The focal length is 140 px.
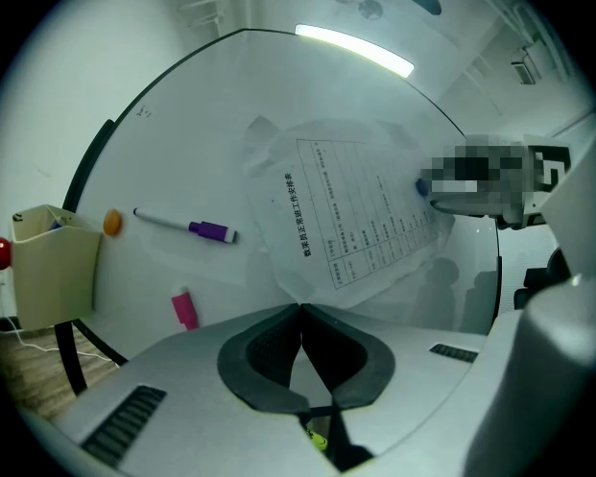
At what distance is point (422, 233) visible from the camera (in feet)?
0.578

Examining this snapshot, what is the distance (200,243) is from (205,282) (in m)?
0.036

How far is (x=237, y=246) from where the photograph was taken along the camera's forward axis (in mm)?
126

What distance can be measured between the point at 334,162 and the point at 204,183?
0.144 meters

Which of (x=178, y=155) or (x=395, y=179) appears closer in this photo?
(x=178, y=155)

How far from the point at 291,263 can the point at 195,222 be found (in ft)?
0.324

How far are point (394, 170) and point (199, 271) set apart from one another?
27.4cm

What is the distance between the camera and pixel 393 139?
0.191 meters

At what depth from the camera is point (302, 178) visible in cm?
14.5

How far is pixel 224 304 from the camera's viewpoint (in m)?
0.118

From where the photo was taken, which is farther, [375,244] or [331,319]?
[375,244]

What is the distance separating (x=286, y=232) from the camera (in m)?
0.136

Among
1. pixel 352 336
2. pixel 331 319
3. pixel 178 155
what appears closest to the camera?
pixel 352 336

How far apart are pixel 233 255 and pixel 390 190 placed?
203 millimetres

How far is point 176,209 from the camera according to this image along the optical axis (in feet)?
0.387

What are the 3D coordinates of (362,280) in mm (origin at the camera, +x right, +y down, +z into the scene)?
(69, 46, 147)

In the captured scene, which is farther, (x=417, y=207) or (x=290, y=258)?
(x=417, y=207)

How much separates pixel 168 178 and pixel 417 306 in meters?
0.352

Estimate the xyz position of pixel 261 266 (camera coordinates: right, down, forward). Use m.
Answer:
(-0.033, 0.025, 0.128)

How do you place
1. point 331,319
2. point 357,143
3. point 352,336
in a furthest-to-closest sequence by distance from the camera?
point 357,143 > point 331,319 > point 352,336

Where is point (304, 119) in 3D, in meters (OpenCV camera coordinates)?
(0.008, -0.157, 0.159)

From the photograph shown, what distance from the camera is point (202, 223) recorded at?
115mm

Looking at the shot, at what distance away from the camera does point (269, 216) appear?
13.4 centimetres
